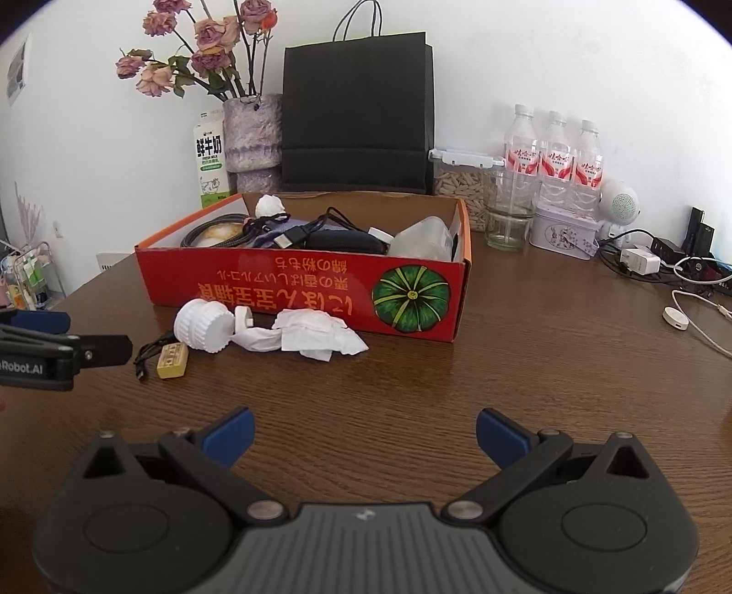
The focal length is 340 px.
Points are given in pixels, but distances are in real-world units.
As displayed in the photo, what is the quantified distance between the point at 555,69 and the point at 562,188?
233mm

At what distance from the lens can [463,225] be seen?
308 millimetres

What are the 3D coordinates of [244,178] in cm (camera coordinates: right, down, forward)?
(-23.4, -29.1, 57.7)

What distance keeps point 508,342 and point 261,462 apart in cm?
21.2

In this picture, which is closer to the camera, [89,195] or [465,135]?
[465,135]

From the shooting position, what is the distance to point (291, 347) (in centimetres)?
23.1

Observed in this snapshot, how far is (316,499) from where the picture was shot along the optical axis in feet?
0.526

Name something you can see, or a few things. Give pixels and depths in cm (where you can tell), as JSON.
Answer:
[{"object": "jar", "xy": [508, 215], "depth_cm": 42.3}, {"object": "red cardboard box", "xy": [320, 293], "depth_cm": 26.9}, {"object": "yellow block", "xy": [173, 361], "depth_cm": 23.4}, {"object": "crumpled tissue", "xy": [316, 336], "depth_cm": 24.3}, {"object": "small black cable", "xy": [149, 352]}]

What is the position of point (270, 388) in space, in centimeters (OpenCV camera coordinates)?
(-6.8, 4.1, 23.0)

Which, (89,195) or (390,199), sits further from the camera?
(89,195)

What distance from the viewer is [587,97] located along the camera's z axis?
40.3 centimetres

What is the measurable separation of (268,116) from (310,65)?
0.124 meters

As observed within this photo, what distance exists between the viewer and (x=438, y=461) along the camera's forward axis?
18.0 cm

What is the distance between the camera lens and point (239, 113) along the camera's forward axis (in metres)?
0.490

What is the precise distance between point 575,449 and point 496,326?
22.4 centimetres

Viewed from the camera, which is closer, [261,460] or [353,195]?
[261,460]

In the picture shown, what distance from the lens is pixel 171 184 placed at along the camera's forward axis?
2.471 feet

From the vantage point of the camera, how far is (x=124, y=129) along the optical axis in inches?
27.08
